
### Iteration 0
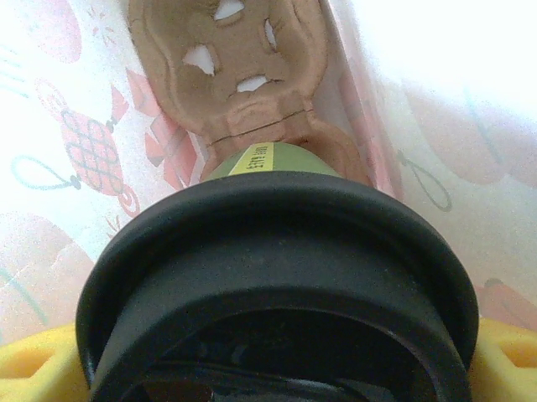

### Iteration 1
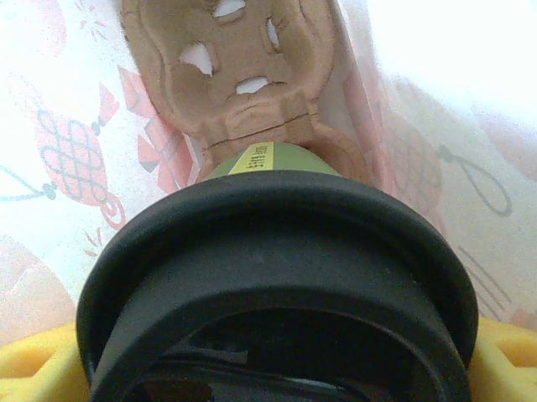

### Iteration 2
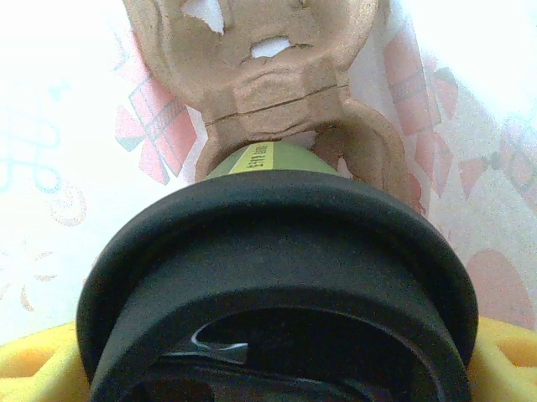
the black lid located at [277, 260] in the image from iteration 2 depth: 5.3 centimeters.
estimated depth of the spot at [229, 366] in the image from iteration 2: 6.1 centimeters.
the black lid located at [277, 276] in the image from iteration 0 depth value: 5.0 centimeters.
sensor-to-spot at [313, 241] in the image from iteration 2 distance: 5.8 centimeters.
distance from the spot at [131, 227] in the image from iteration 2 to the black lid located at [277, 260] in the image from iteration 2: 2.9 centimeters.
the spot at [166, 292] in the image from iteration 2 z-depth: 5.5 centimeters.
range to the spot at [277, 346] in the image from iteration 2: 6.4 centimeters.
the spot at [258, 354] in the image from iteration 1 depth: 6.3 centimeters.
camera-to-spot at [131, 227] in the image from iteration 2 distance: 6.2 centimeters.
